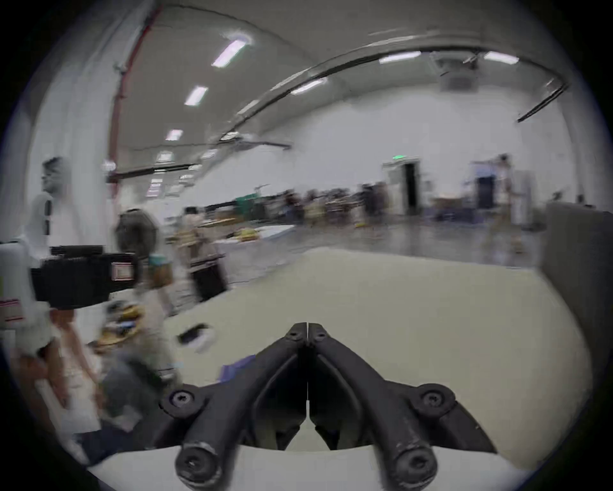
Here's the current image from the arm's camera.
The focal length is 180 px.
Weighing point 426,229 against point 423,170 for camera distance, the nearer is point 426,229.
Point 293,204 lies at roughly 6.09 m from the camera.
Seen from the camera, of point 327,142 and point 186,227 the further one is point 327,142.
